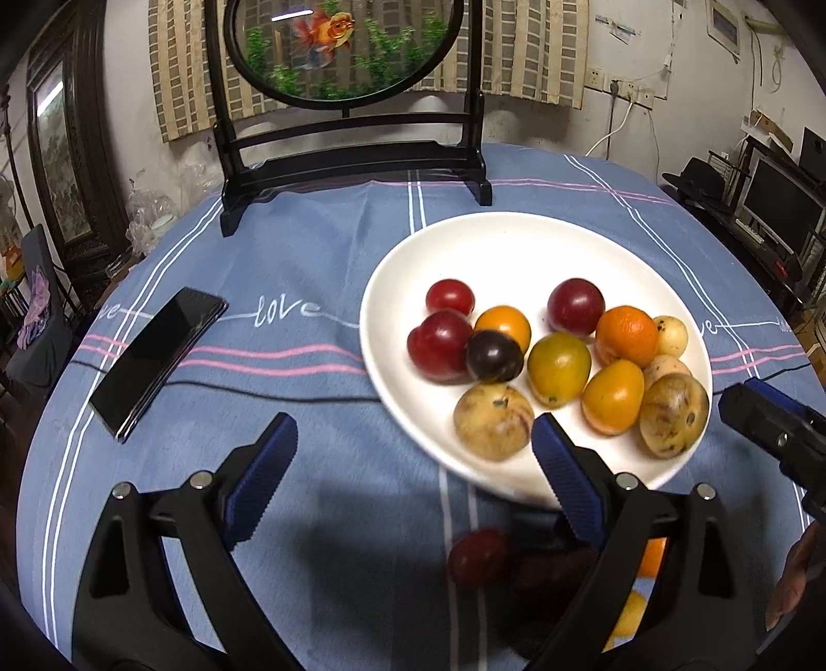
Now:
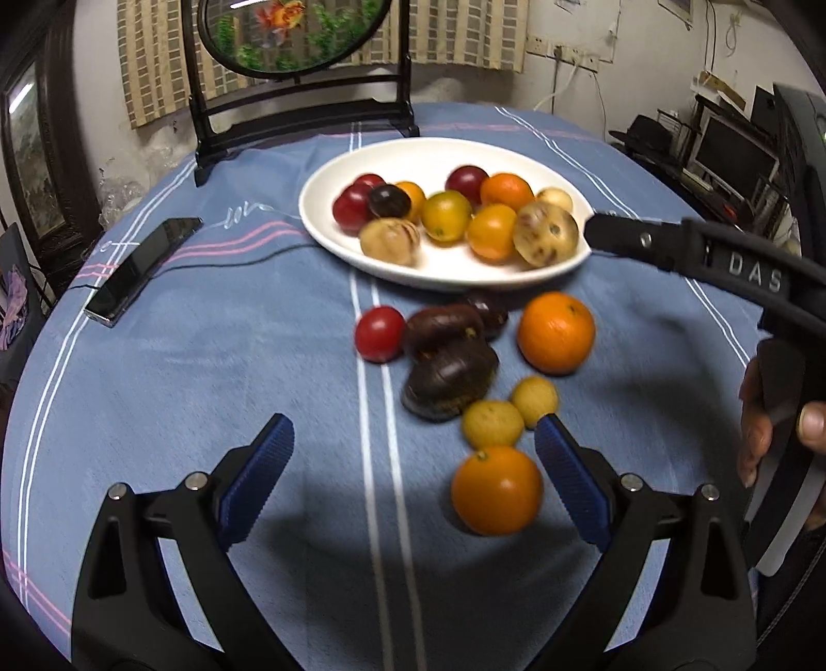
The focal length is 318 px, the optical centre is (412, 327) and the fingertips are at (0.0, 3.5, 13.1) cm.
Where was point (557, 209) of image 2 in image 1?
[696, 387]
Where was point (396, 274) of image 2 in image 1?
[503, 486]
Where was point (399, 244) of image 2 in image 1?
[513, 443]
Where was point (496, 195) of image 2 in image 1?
[620, 343]
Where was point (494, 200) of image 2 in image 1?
[617, 349]
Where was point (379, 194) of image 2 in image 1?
[485, 351]
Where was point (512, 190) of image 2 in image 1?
[639, 337]
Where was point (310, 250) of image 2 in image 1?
[378, 410]
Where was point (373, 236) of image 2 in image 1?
[477, 426]
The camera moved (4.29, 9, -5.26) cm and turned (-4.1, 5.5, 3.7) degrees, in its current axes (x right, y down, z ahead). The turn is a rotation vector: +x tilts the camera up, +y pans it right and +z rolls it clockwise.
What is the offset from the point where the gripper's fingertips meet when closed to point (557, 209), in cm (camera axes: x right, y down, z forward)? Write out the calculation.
In image 1: (696, 387)
Lens distortion: too large to triangulate
Depth ≈ 17.9 cm
Right of the camera ≈ 9.3 cm
Down from the camera ≈ -7.6 cm
From the fingertips = (right, down, depth) - fingertips = (9.3, -7.6, 17.9) - (0.0, 3.5, 13.1) = (9.3, -11.1, 4.8) cm
Would the fingertips close on that exact spot? no
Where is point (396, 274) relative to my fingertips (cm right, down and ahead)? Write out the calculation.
In image 1: (503, 486)
Lens distortion: too large to triangulate
Depth ≈ 17.7 cm
Right of the camera = (x - centre x) * depth / focal length = (396 - 412) * 17.7 / 318 = -0.9 cm
Down from the camera = (y - centre y) * depth / focal length = (274 - 327) * 17.7 / 318 = -2.9 cm
From the fingertips = (right, down, depth) - fingertips = (-0.9, -2.9, 17.7) - (0.0, 3.5, 13.1) = (-0.9, -6.4, 4.6) cm
Would the fingertips close on that exact spot? no
